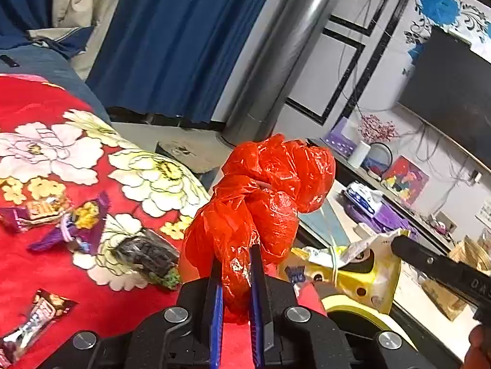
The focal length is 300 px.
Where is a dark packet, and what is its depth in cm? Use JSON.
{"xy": [147, 255], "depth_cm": 26.1}
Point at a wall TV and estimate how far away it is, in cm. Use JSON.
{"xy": [472, 114], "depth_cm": 154.2}
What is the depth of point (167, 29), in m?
1.679
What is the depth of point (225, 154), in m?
2.305
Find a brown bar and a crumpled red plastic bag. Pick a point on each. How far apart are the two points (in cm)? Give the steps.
Brown bar: pixel (23, 329), depth ~ 13.5 cm
Crumpled red plastic bag: pixel (267, 190), depth ~ 14.5 cm
Gap across the image ~ 17.3 cm
Depth gap = 14.5 - 13.5 = 1.0 cm
Total distance = sqrt(gap across the image**2 + depth gap**2) = sqrt(17.3**2 + 1.0**2) = 17.3 cm
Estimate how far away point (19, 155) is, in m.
0.291
